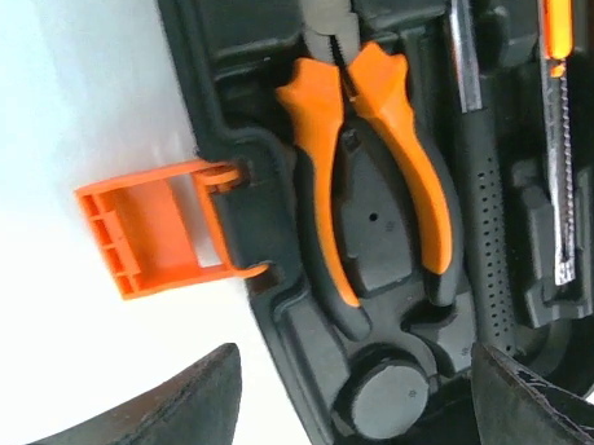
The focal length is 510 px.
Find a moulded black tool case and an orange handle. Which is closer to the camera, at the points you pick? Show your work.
Moulded black tool case: pixel (382, 400), depth ~ 19.5 cm
Orange handle: pixel (377, 73), depth ~ 15.0 cm
Compare the depths: 15.0 < 19.5
Answer: orange handle
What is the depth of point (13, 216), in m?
0.14
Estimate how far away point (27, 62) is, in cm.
13.4
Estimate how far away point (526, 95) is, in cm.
17.8
